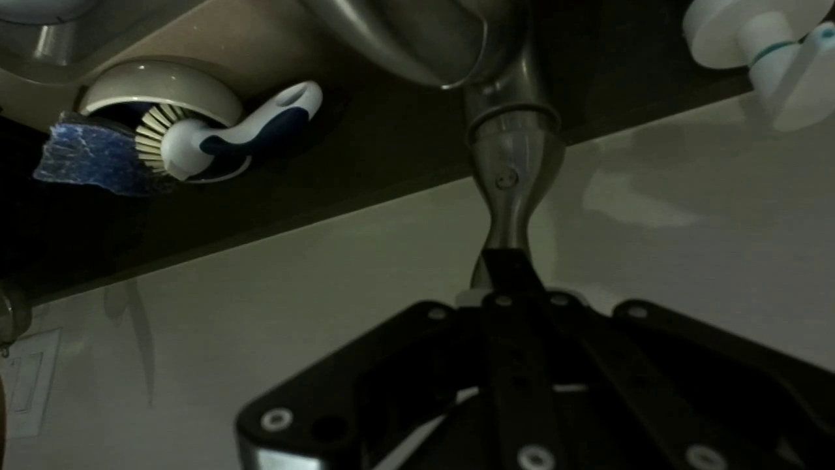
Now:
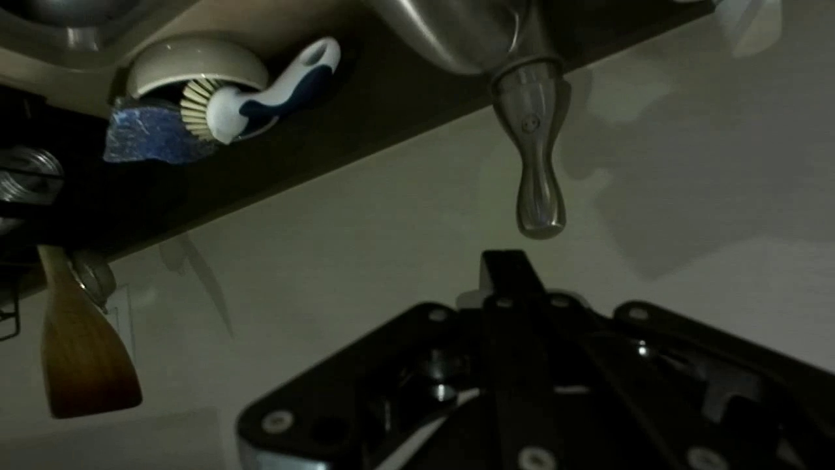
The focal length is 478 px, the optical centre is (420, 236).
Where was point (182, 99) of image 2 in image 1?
[140, 125]
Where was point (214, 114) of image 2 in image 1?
[171, 145]
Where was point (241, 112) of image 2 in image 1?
[202, 148]
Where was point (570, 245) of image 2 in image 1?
hidden
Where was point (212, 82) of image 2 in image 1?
[177, 111]
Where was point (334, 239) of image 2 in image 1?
[287, 305]
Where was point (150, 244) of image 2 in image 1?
[95, 286]
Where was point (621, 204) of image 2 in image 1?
hidden
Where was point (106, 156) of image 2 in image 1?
[36, 174]
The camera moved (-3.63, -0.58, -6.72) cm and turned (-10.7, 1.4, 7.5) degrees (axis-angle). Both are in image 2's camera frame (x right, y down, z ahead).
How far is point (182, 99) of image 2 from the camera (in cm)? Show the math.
Same point in image 1: (140, 125)
Lens distortion: small
Corrected for the turn = (140, 125) rotated by (10.7, -1.4, -7.5) degrees = (88, 66)
Disparity in x = 88 - 182 = -94 px
Pixels from centre = 88 - 420 = -332 px
Depth = (focal length × move right - pixels from centre × move ahead) / disparity = (478 × (-3.63) - (-332) × (-6.72)) / (-94) = (-1735.14 - 2231.04) / (-94) = -3966.18 / (-94) = 42.2 cm
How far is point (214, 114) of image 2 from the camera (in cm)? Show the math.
Same point in image 1: (171, 145)
Lens distortion: small
Corrected for the turn = (171, 145) rotated by (10.7, -1.4, -7.5) degrees = (127, 83)
Disparity in x = 127 - 214 = -87 px
Pixels from centre = 127 - 420 = -293 px
Depth = (focal length × move right - pixels from centre × move ahead) / disparity = (478 × (-3.63) - (-293) × (-6.72)) / (-87) = (-1735.14 - 1968.96) / (-87) = -3704.1 / (-87) = 42.6 cm
